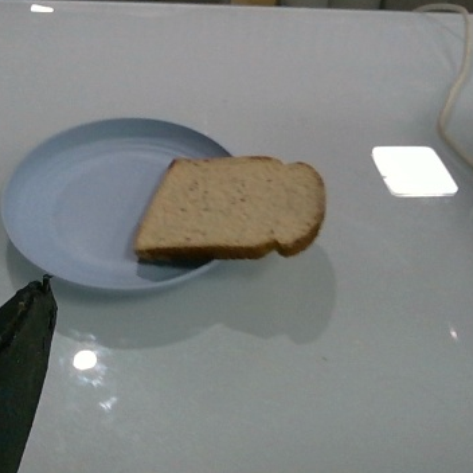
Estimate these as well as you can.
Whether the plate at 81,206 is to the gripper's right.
no
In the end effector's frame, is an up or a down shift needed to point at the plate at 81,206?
down
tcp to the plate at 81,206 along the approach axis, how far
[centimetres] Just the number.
28.7
